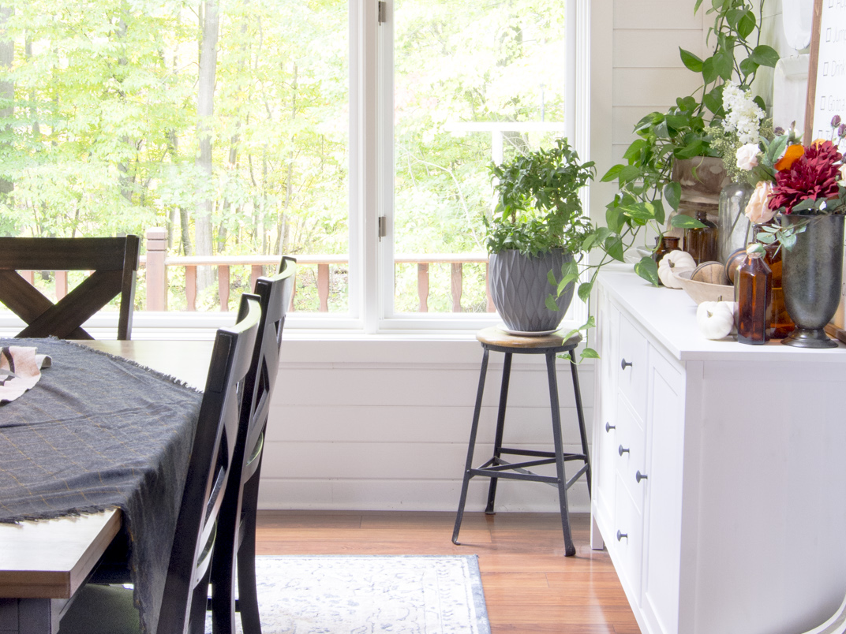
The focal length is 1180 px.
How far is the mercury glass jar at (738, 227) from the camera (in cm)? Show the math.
Edges: (731, 180), (725, 264)
Actual span: about 23.8 cm
Span in the image = sqrt((731 - 725)^2 + (264 - 180)^2) = 84 px
Distance = focal length * actual span / span in the image = 1180 * 23.8 / 84 = 334.3 cm
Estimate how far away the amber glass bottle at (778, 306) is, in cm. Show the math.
Edges: (778, 244), (781, 341)
Actual span: about 19.8 cm
Span in the image = sqrt((781 - 778)^2 + (341 - 244)^2) = 97 px
Distance = focal length * actual span / span in the image = 1180 * 19.8 / 97 = 240.9 cm
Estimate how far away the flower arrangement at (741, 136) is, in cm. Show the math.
Edges: (734, 80), (734, 179)
Actual span: about 24.1 cm
Span in the image = 179 - 80 = 99 px
Distance = focal length * actual span / span in the image = 1180 * 24.1 / 99 = 287.3 cm
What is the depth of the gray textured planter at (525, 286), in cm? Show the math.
Edges: (526, 253), (526, 334)
Actual span: about 24.2 cm
Span in the image = 334 - 253 = 81 px
Distance = focal length * actual span / span in the image = 1180 * 24.2 / 81 = 352.5 cm
